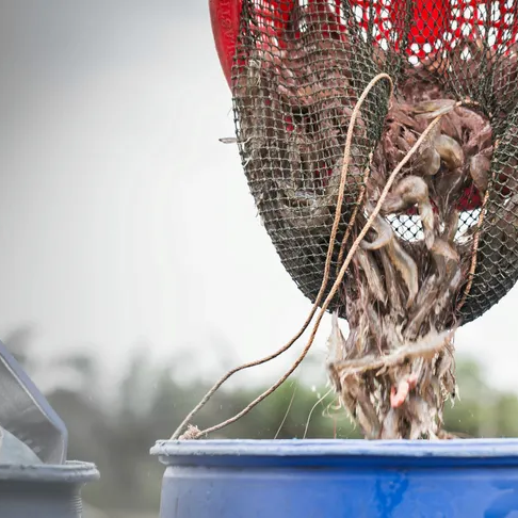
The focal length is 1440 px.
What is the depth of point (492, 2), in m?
1.996
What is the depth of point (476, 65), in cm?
199.1
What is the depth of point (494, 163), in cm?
184.8
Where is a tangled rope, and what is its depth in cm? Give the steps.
Position in the image: (324, 303)
Edges: (199, 437), (455, 101)
Size in pixels = sqrt((455 - 199)^2 + (437 - 101)^2) = 422 px
Physical size ≈ 49.3 cm
Distance from the camera = focal length * physical size / size in pixels = 1440 * 49.3 / 422 = 168.2 cm
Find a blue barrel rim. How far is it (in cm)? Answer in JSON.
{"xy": [432, 450], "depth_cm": 142.1}
